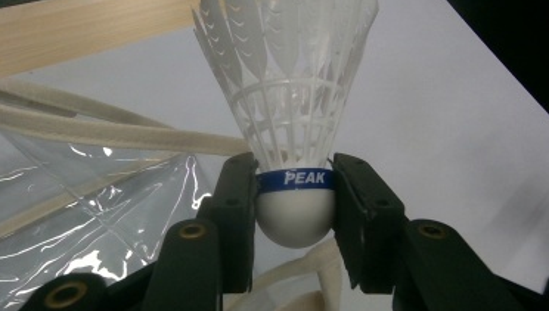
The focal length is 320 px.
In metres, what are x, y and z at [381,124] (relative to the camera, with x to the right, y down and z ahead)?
(0.133, -0.038, 0.404)

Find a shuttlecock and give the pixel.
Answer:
(292, 123)

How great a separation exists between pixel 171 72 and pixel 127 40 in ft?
0.196

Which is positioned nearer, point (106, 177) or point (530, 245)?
point (106, 177)

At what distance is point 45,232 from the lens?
251 millimetres

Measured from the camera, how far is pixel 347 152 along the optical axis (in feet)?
1.223

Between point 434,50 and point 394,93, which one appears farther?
point 434,50

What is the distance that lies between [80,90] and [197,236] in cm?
30.4

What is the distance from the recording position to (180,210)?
29.2cm

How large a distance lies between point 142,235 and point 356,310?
0.211 m

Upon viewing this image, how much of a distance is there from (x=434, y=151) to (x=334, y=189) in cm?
36.8

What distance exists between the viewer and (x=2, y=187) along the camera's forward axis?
0.254m

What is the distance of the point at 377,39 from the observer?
1.510 ft

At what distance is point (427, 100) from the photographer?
0.442 meters

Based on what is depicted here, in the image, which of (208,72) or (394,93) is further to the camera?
(394,93)

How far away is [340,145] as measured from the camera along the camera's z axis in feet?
1.225

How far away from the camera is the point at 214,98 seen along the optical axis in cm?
34.7

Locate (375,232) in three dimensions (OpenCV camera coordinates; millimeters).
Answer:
(24, 18, 76)
